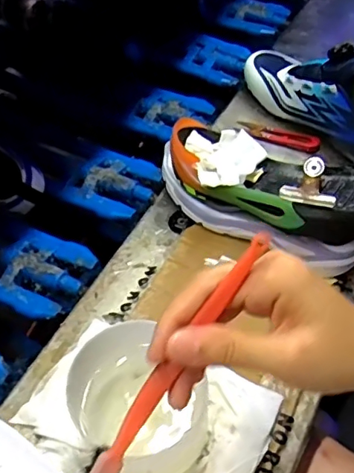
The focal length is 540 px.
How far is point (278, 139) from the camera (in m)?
0.639
